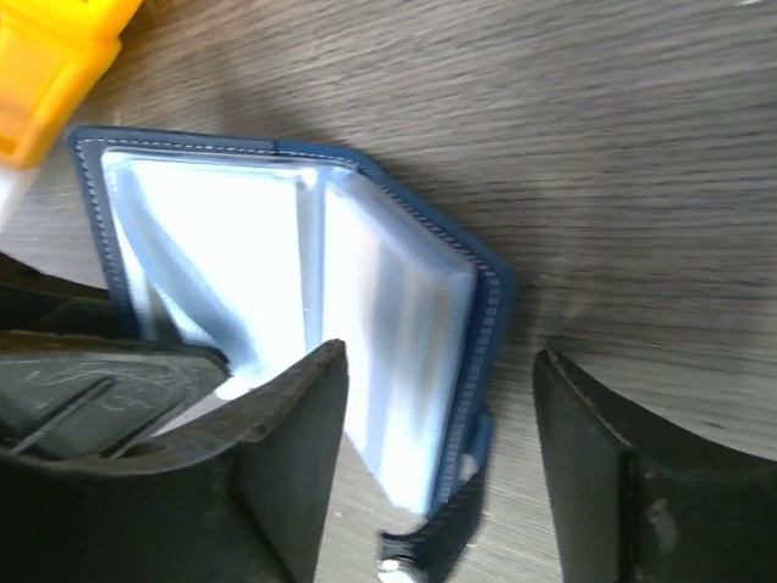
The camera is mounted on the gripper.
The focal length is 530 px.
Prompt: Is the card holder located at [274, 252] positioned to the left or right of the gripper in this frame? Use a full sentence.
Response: With the gripper as reference, the card holder located at [274, 252] sits to the left.

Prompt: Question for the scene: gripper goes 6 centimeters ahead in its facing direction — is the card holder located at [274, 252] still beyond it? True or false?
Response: false

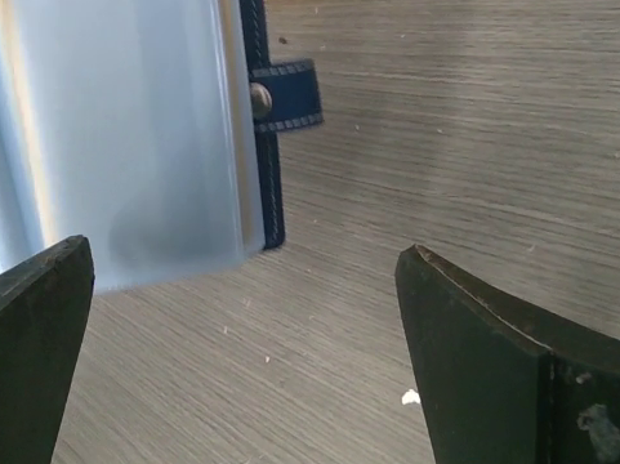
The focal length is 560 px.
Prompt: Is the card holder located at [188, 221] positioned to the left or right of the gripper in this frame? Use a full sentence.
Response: With the gripper as reference, the card holder sits to the left.

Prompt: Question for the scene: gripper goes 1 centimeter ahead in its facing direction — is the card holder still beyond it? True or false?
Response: true

